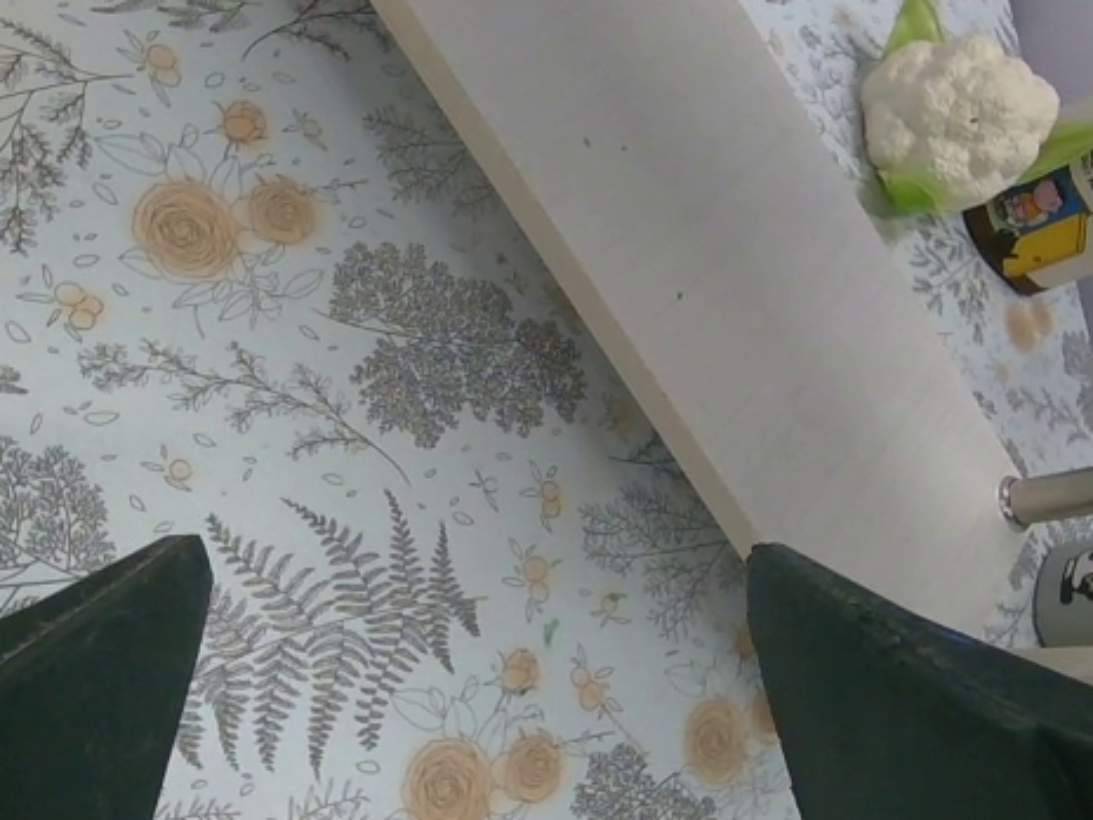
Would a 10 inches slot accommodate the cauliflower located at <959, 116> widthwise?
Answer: yes
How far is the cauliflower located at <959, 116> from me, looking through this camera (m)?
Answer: about 0.568 metres
